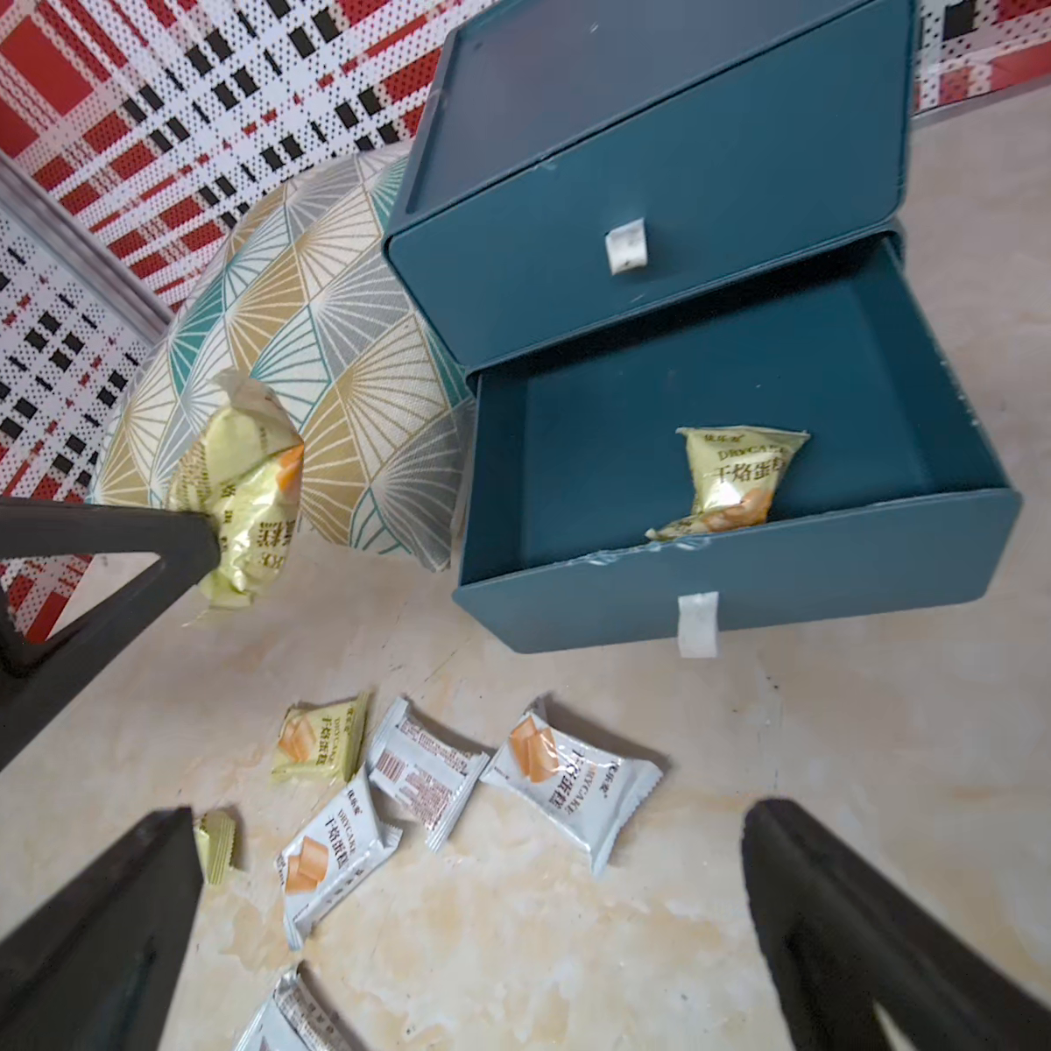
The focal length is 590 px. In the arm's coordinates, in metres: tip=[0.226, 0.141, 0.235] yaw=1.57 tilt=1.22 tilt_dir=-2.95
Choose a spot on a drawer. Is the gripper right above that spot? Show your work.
Drawer: at (805, 348)
Spot straight below the gripper: (714, 981)
Gap right in the image ≈ 0.117 m
Gap up in the image ≈ 0.226 m
Image right, in the arm's axes = (cos(yaw), sin(yaw)) = (cos(1.57), sin(1.57)) = (0.001, 1.000)
Image up, in the arm's axes = (-sin(yaw), cos(yaw)) = (-1.000, 0.001)
Move = gap right · image right + gap up · image up = 0.117 · (0.001, 1.000) + 0.226 · (-1.000, 0.001) = (-0.226, 0.117) m
Goal = tip + move = (0.226, 0.141) + (-0.226, 0.117) = (0.000, 0.258) m
Length of the move = √((-0.226)² + 0.117²) = 0.254 m
Lined up (within 0.02 m)? 0.254 ≥ 0.02, so no
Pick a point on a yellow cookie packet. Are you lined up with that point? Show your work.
Yellow cookie packet: at (320, 738)
Spot straight below the gripper: (714, 981)
Gap right in the image ≈ -0.216 m
Gap up in the image ≈ 0.125 m
Image right, in the arm's axes = (cos(yaw), sin(yaw)) = (cos(1.57), sin(1.57)) = (0.001, 1.000)
Image up, in the arm's axes = (-sin(yaw), cos(yaw)) = (-1.000, 0.001)
Move = gap right · image right + gap up · image up = -0.216 · (0.001, 1.000) + 0.125 · (-1.000, 0.001) = (-0.125, -0.216) m
Goal = tip + move = (0.226, 0.141) + (-0.125, -0.216) = (0.101, -0.075) m
Length of the move = √((-0.125)² + (-0.216)²) = 0.250 m
Lined up (within 0.02 m)? 0.250 ≥ 0.02, so no
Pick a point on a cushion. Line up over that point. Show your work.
Cushion: at (303, 312)
Spot straight below the gripper: (714, 981)
Gap right in the image ≈ -0.160 m
Gap up in the image ≈ 0.348 m
Image right, in the arm's axes = (cos(yaw), sin(yaw)) = (cos(1.57), sin(1.57)) = (0.001, 1.000)
Image up, in the arm's axes = (-sin(yaw), cos(yaw)) = (-1.000, 0.001)
Move = gap right · image right + gap up · image up = -0.160 · (0.001, 1.000) + 0.348 · (-1.000, 0.001) = (-0.348, -0.160) m
Goal = tip + move = (0.226, 0.141) + (-0.348, -0.160) = (-0.122, -0.019) m
Length of the move = √((-0.348)² + (-0.160)²) = 0.383 m
Already lined up (within 0.02 m)? 0.383 ≥ 0.02, so no
